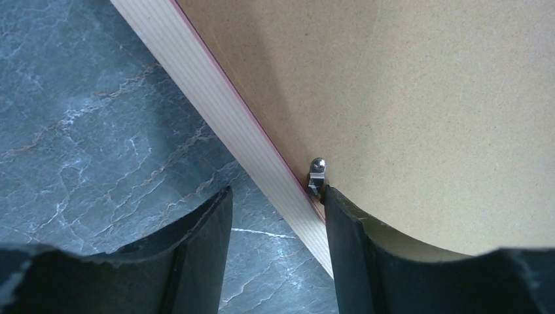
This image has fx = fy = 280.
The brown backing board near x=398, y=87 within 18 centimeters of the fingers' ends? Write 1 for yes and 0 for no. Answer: 1
